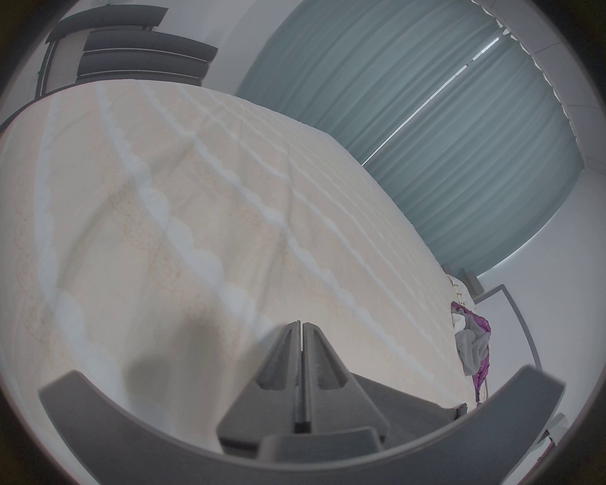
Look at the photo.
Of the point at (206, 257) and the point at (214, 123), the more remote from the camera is the point at (214, 123).
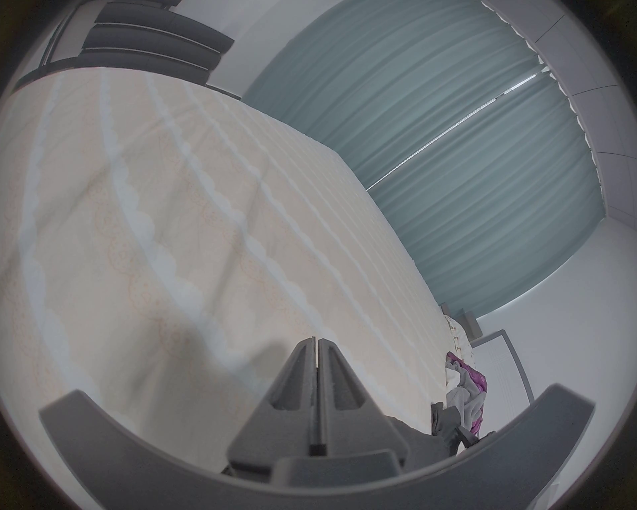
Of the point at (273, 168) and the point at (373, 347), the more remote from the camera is the point at (273, 168).
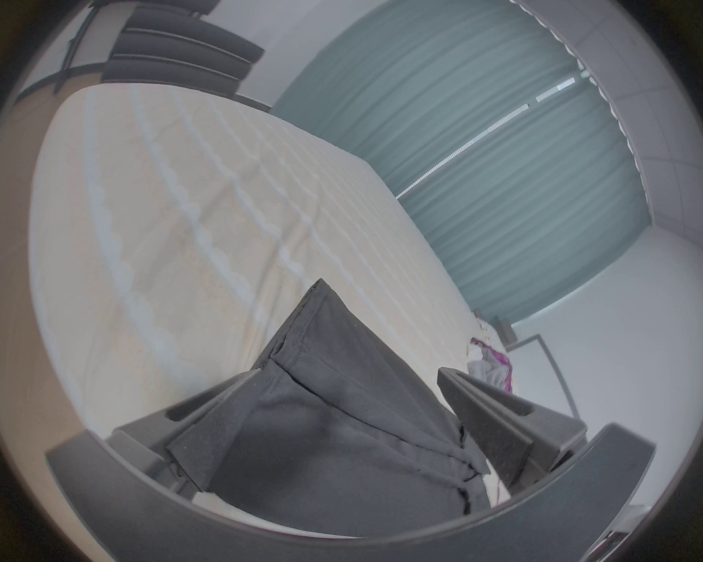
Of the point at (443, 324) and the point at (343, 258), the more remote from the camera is the point at (443, 324).
